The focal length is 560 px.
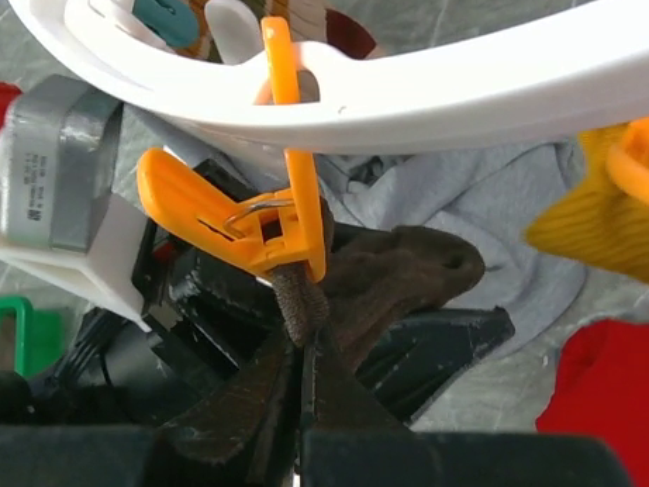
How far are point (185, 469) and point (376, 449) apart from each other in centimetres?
1.6

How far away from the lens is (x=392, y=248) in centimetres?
22.2

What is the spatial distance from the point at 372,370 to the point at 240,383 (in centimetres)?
10.6

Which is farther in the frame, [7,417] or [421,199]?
[421,199]

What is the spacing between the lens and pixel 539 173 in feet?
1.474

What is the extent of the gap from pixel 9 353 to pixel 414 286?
57.1 centimetres

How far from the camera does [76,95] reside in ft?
0.515

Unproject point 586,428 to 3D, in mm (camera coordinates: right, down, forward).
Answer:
(180, 128, 375)

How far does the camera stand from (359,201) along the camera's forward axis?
0.453m

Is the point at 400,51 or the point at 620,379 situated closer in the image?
the point at 620,379

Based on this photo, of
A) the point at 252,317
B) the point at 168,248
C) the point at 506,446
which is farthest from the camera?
the point at 168,248

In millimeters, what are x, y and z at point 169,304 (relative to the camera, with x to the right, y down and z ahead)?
(-49, 20, 176)

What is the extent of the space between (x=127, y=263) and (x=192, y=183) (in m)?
0.082

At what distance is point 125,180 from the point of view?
2.040ft

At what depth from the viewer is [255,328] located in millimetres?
174

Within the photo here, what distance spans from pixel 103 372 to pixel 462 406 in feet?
1.078

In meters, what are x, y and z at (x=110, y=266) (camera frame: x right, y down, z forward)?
(-0.066, 0.007, 0.170)

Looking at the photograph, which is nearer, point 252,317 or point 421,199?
point 252,317

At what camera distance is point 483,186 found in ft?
1.538

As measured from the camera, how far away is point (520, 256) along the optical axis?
44.0 cm

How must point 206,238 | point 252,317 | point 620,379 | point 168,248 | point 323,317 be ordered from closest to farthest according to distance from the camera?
point 206,238 < point 323,317 < point 252,317 < point 168,248 < point 620,379

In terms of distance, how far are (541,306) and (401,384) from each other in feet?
0.904

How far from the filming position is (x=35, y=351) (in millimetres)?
569
